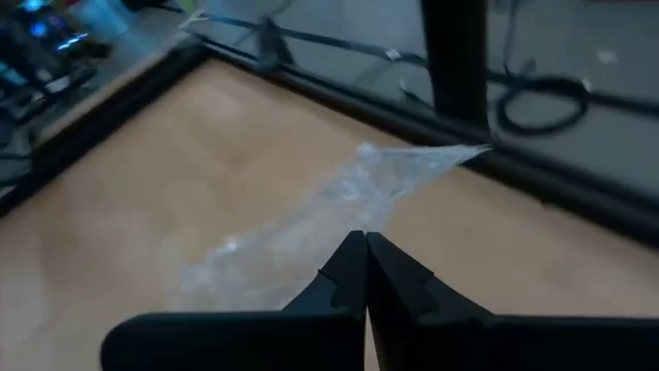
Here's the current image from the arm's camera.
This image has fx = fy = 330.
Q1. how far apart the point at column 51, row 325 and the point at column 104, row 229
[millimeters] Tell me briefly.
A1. ~92 millimetres

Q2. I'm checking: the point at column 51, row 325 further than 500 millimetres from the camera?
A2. No.

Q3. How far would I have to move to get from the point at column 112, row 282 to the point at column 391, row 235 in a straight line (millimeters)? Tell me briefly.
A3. Estimated: 238 millimetres.

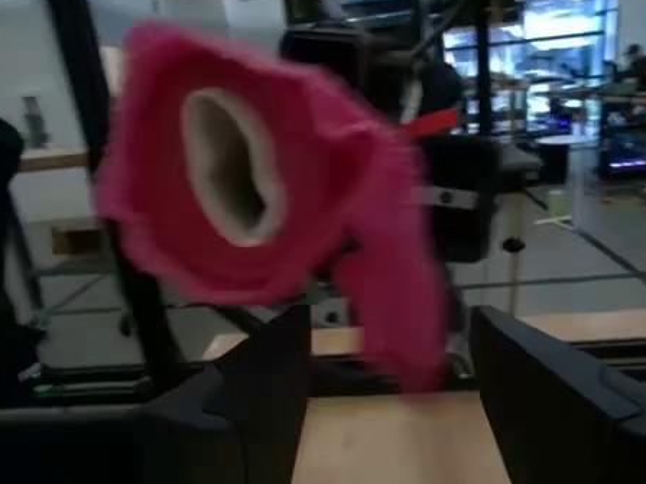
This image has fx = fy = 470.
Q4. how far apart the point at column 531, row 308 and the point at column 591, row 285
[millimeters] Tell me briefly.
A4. ~461 millimetres

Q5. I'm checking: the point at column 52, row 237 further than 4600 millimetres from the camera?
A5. No.

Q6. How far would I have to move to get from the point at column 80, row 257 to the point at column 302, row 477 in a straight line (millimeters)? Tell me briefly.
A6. Estimated: 2621 millimetres.

